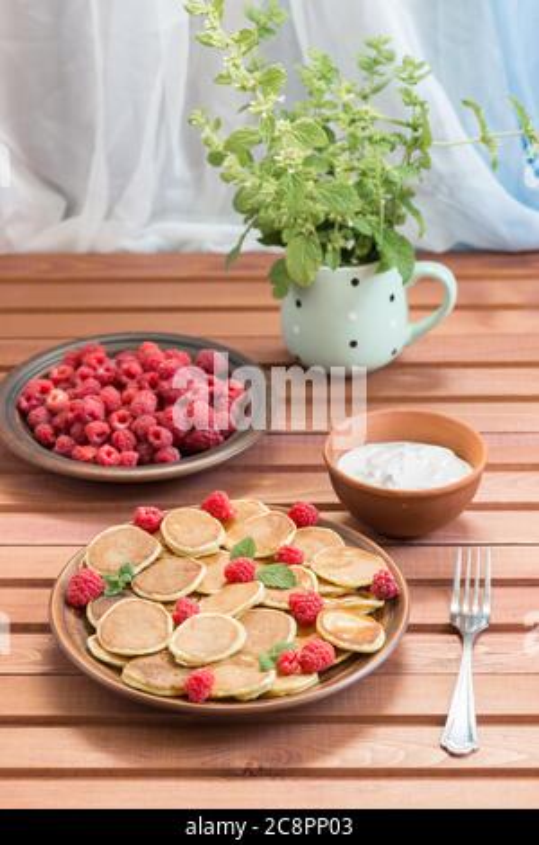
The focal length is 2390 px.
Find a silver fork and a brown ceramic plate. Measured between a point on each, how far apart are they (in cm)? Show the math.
Silver fork: at (469, 631), depth ≈ 153.6 cm
Brown ceramic plate: at (331, 678), depth ≈ 146.4 cm
Gap across the image ≈ 9.4 cm
Depth gap = 153.6 - 146.4 = 7.2 cm
Distance = sqrt(gap across the image^2 + depth gap^2) = sqrt(9.4^2 + 7.2^2) = 11.8 cm
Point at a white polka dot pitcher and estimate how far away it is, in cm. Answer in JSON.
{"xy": [360, 315], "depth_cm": 183.9}
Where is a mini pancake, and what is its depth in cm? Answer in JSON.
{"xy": [207, 639], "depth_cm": 147.7}
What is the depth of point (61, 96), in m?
2.212
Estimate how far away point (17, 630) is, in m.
1.557
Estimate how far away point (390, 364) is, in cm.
191.6
